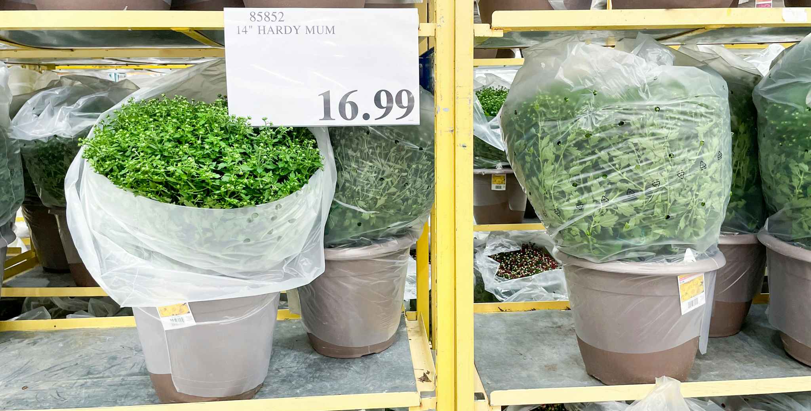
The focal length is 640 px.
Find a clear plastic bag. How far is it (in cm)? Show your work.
Pixel: (196, 236)
Edge pixels: (70, 226), (323, 231)
Size in the image = √((323 - 70)² + (231 - 226)²) = 253 px
Actual size ≈ 49.7 cm
Depth = focal length · actual size / size in the image = 640 · 49.7 / 253 = 125.7 cm
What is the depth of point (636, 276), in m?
1.368
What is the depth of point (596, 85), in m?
1.319
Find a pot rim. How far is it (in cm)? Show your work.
Pixel: (649, 266)
Edge pixels: (554, 255), (725, 265)
Size in the image = √((725 - 554)² + (265 - 255)²) = 171 px
Actual size ≈ 36.2 cm
Depth = focal length · actual size / size in the image = 640 · 36.2 / 171 = 135.5 cm
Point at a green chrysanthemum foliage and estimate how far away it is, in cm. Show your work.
Pixel: (200, 155)
Edge pixels: (82, 142), (320, 167)
Size in the image = √((320 - 82)² + (167 - 142)²) = 239 px
Actual size ≈ 46.5 cm
Depth = focal length · actual size / size in the image = 640 · 46.5 / 239 = 124.5 cm
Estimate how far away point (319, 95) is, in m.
1.319
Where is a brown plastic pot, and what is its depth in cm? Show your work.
Pixel: (636, 318)
Edge pixels: (571, 303), (701, 332)
Size in the image = √((701 - 571)² + (332 - 303)²) = 133 px
Actual size ≈ 29.3 cm
Depth = focal length · actual size / size in the image = 640 · 29.3 / 133 = 141.0 cm
